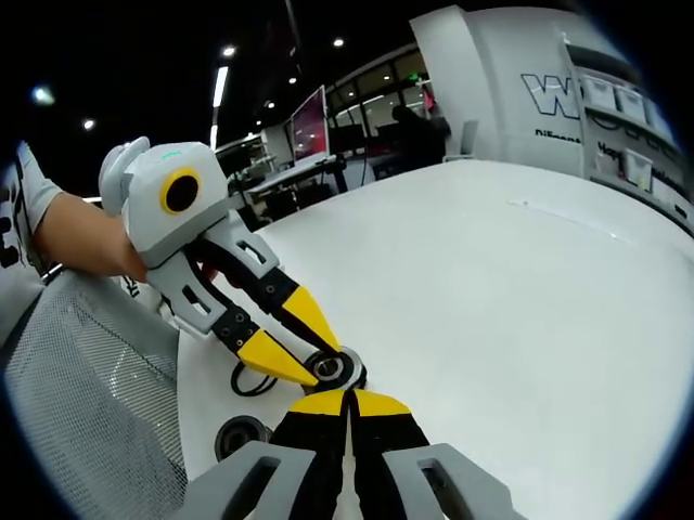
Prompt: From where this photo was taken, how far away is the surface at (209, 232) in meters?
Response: 0.134 metres

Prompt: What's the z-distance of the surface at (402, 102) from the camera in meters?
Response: 2.421 metres

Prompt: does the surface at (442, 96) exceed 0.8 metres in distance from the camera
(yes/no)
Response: yes

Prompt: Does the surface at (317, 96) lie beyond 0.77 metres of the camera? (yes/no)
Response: no

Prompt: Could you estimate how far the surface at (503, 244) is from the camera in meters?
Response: 0.241 metres

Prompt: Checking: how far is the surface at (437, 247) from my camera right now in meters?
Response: 0.271 metres

